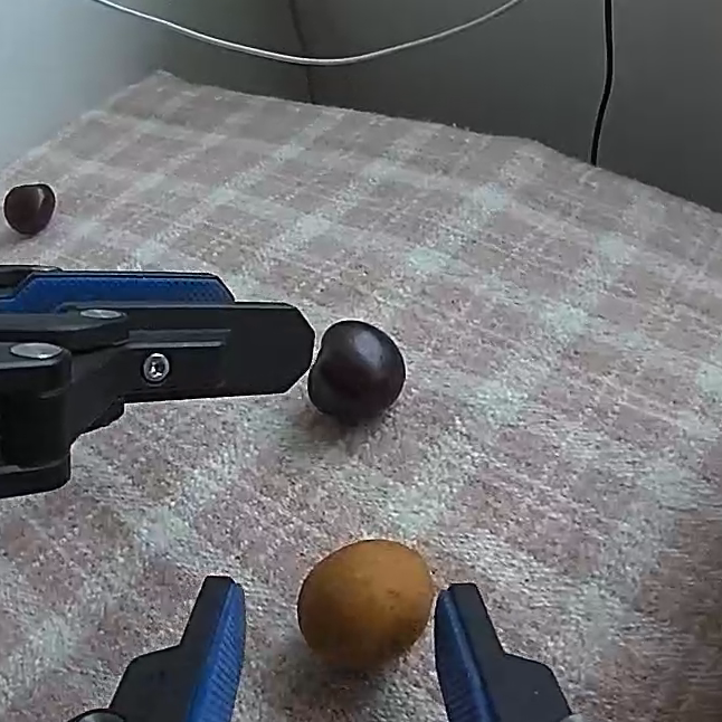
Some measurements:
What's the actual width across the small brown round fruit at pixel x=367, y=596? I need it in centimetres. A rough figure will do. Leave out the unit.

3

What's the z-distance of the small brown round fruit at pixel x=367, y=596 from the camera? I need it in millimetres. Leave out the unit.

124

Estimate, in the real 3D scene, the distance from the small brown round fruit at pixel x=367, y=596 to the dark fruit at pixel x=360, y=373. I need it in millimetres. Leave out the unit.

61

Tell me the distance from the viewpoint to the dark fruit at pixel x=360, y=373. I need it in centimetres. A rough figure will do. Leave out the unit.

17

